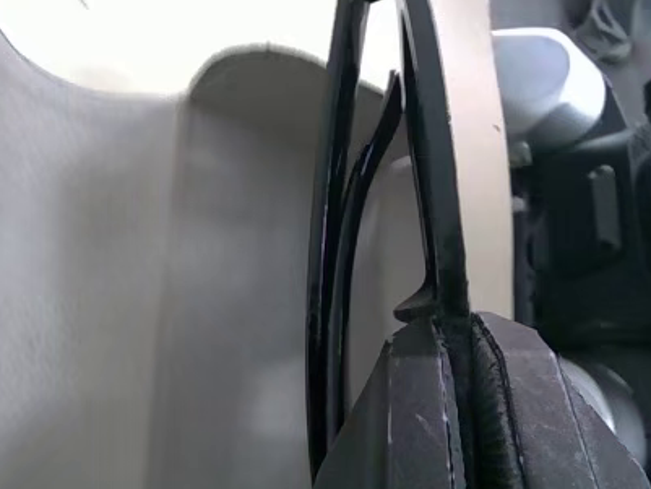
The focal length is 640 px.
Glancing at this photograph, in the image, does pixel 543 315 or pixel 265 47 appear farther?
pixel 543 315

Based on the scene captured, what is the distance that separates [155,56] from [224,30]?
20 millimetres

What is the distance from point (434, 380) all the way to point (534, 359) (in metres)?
0.013

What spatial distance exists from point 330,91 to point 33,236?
58 mm

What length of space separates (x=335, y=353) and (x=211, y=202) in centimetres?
4.1

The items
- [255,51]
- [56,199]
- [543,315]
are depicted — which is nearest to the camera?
[56,199]

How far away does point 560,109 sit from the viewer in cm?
39.7

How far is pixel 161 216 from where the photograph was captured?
0.131 meters

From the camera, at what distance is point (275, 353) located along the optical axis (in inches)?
5.12

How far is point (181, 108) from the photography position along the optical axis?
0.142 m

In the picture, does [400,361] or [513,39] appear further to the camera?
[513,39]

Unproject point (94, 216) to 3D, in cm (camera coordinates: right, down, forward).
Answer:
(-4.3, -0.5, 12.4)

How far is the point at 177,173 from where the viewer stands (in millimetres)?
136

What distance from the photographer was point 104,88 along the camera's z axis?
136 mm

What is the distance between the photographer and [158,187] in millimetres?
133

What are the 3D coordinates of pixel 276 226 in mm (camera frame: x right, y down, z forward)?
(-10, -4, 142)

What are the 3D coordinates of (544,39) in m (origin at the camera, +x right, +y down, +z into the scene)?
(0.145, -0.136, 0.415)

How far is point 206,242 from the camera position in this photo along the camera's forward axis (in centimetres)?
13.3

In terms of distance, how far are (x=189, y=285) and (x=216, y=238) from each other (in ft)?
0.040

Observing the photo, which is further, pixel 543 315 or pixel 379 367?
pixel 543 315

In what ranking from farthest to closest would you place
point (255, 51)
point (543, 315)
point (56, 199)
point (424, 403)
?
point (543, 315) → point (255, 51) → point (56, 199) → point (424, 403)

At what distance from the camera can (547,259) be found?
35.0 centimetres

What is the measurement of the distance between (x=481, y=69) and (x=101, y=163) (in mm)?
121
